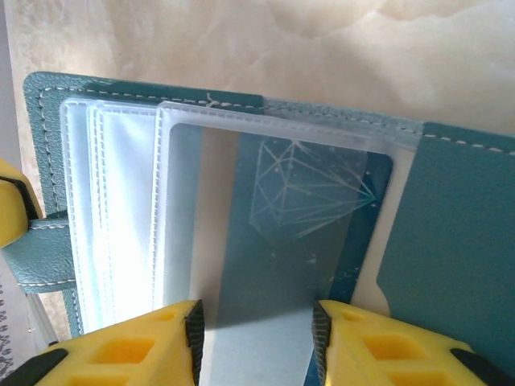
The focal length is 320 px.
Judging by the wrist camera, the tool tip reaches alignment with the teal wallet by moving up.
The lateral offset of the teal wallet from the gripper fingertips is 1.6 inches to the right.
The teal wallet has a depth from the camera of 2.8 inches.
